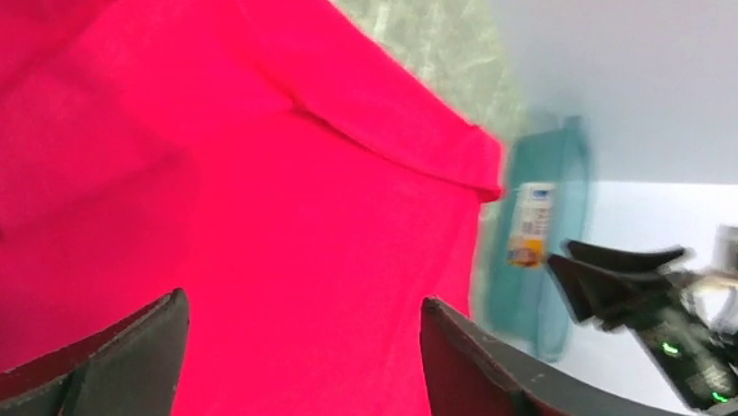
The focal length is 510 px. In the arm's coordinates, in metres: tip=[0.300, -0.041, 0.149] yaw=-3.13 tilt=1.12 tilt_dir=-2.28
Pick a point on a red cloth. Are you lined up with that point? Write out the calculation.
Red cloth: pixel (149, 114)
Spot straight below the gripper: (73, 257)
Gap right in the picture ≈ 0.041 m
Gap up in the picture ≈ 0.068 m
Picture right, in the arm's axes = (cos(yaw), sin(yaw)) = (cos(-3.13), sin(-3.13)) = (-1.000, -0.012)
Picture up, in the arm's axes = (-sin(yaw), cos(yaw)) = (0.012, -1.000)
Move = gap right · picture right + gap up · picture up = 0.041 · (-1.000, -0.012) + 0.068 · (0.012, -1.000) = (-0.040, -0.068) m
New position = tip + move = (0.300, -0.041) + (-0.040, -0.068) = (0.260, -0.109) m
Distance to move = √((-0.040)² + (-0.068)²) = 0.079 m
Lined up (within 0.02 m)? 0.079 ≥ 0.02, so no
